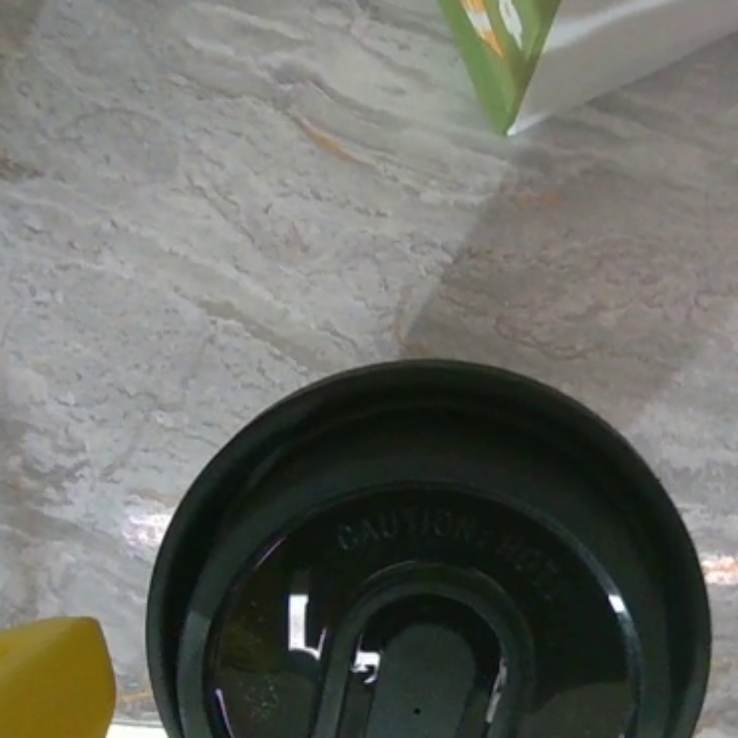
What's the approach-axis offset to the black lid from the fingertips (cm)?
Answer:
1.4 cm.
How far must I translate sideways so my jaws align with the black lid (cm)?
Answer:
0.6 cm left.
